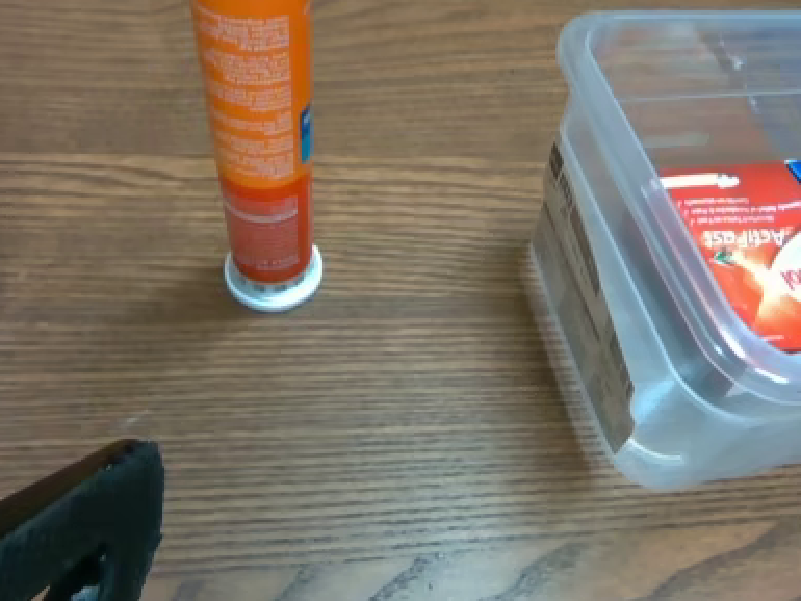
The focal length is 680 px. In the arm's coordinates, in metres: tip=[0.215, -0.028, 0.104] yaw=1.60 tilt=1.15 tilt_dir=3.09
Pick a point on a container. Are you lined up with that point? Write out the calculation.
Container: at (704, 90)
Spot straight below the gripper: below the image
Gap right in the image ≈ 0.096 m
Gap up in the image ≈ 0.177 m
Image right, in the arm's axes = (cos(yaw), sin(yaw)) = (cos(1.60), sin(1.60)) = (-0.029, 1.000)
Image up, in the arm's axes = (-sin(yaw), cos(yaw)) = (-1.000, -0.029)
Move = gap right · image right + gap up · image up = 0.096 · (-0.029, 1.000) + 0.177 · (-1.000, -0.029) = (-0.180, 0.091) m
Goal = tip + move = (0.215, -0.028) + (-0.180, 0.091) = (0.035, 0.063) m
Distance to move = √((-0.180)² + 0.091²) = 0.202 m
Lined up (within 0.02 m)? 0.202 ≥ 0.02, so no
